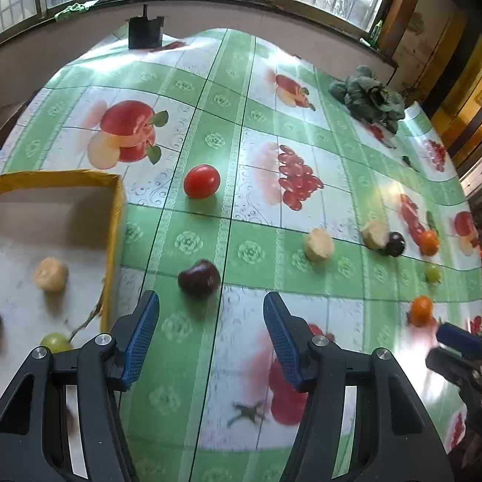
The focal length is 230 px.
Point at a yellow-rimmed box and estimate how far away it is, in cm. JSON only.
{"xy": [117, 208], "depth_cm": 14.0}
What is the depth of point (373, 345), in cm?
16.3
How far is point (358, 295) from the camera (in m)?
0.182
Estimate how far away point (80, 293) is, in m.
0.152
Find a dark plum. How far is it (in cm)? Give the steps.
Pixel: (199, 279)
Opposite edges: (183, 292), (217, 269)
Size in pixels = sqrt((217 - 183)^2 + (292 - 269)^2) = 41 px
Physical size: about 2.9 cm
Depth = focal length * physical size / size in pixels = 230 * 2.9 / 41 = 16.3 cm
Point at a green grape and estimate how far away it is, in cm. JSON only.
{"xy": [55, 342], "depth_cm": 11.7}
